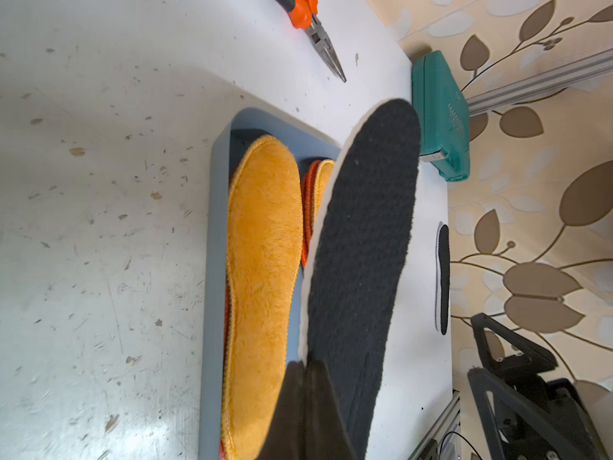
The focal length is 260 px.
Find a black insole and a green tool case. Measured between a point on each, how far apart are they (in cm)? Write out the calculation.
Black insole: at (365, 234), depth: about 12.5 cm
Green tool case: at (439, 102), depth: about 48.7 cm
Gap in the image plane: about 31.9 cm
Depth gap = 48.7 - 12.5 = 36.2 cm
Distance = sqrt(gap in the image plane^2 + depth gap^2) = sqrt(31.9^2 + 36.2^2) = 48.2 cm
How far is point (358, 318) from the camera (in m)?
0.130
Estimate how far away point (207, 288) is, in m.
0.194
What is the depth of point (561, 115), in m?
0.599
